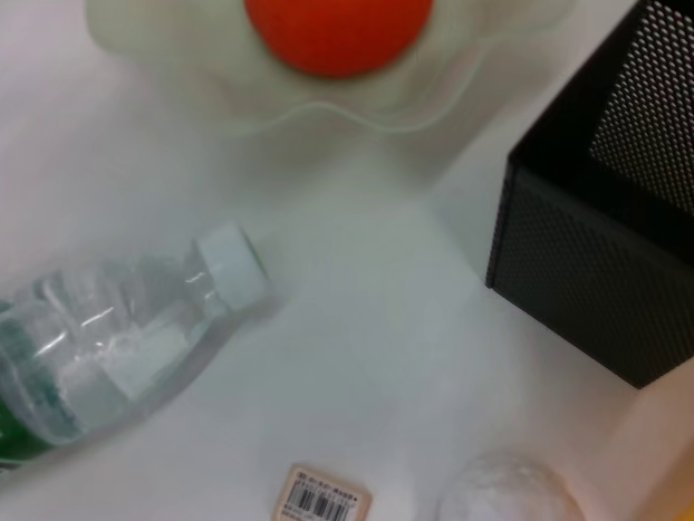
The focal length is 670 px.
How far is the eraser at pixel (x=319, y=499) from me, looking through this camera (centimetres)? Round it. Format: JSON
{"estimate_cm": 25}
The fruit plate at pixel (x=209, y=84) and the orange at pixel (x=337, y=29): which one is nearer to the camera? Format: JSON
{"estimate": "orange"}
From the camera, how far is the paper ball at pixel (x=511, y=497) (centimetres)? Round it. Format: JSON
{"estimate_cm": 25}
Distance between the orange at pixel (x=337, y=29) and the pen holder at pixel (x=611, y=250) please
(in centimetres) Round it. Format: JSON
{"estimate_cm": 16}
